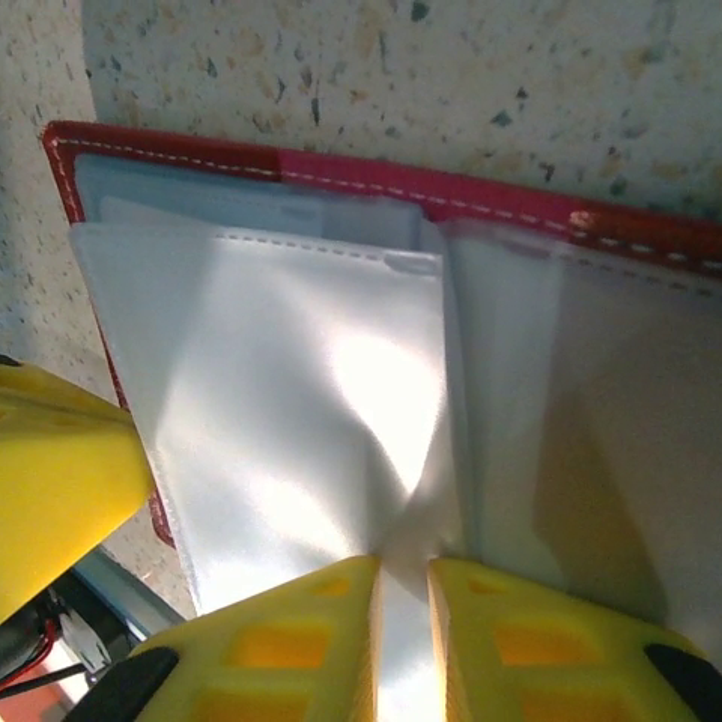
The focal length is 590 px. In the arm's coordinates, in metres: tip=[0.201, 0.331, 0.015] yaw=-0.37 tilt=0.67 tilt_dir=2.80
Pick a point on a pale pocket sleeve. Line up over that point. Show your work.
Pale pocket sleeve: pixel (307, 406)
Where the gripper would land: (412, 580)
Gap right in the picture ≈ -0.018 m
Gap up in the picture ≈ 0.027 m
Picture right, in the arm's axes = (cos(yaw), sin(yaw)) = (cos(-0.37), sin(-0.37)) = (0.932, -0.362)
Picture up, in the arm's axes = (-sin(yaw), cos(yaw)) = (0.362, 0.932)
Move = gap right · picture right + gap up · picture up = -0.018 · (0.932, -0.362) + 0.027 · (0.362, 0.932) = (-0.007, 0.032) m
New position = tip + move = (0.201, 0.331) + (-0.007, 0.032) = (0.194, 0.363) m
Length of the move = √((-0.007)² + 0.032²) = 0.033 m
Lined up before the move (within 0.02 m)? 0.033 ≥ 0.02, so no
